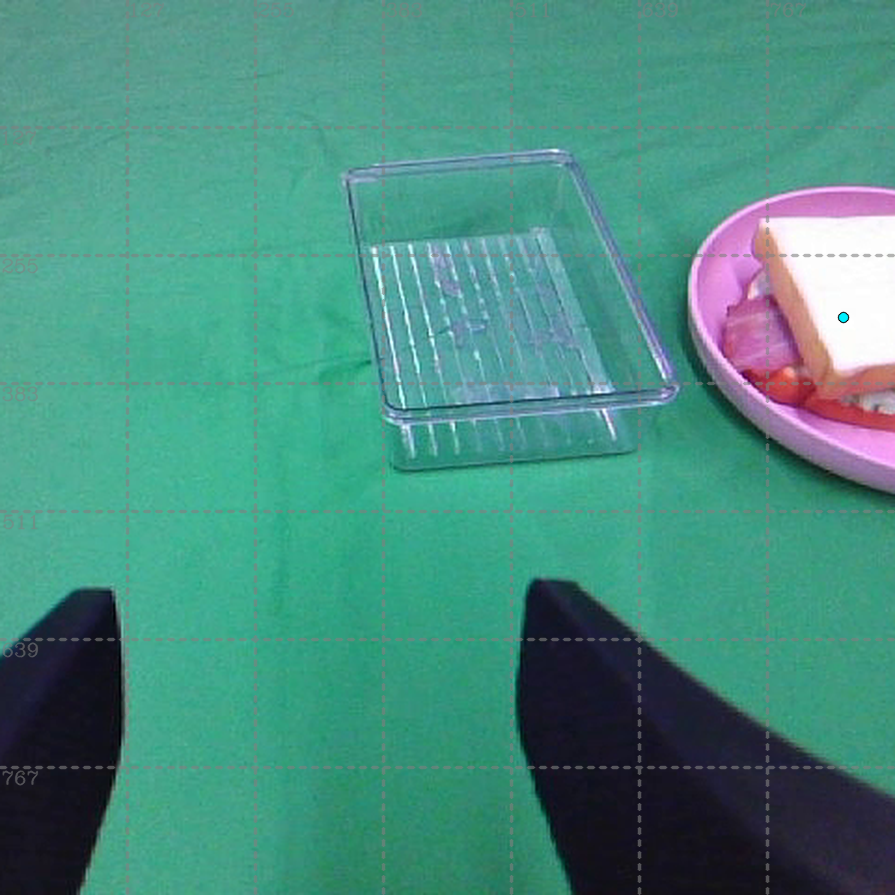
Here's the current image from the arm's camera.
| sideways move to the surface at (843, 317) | Right by 9.8 inches |
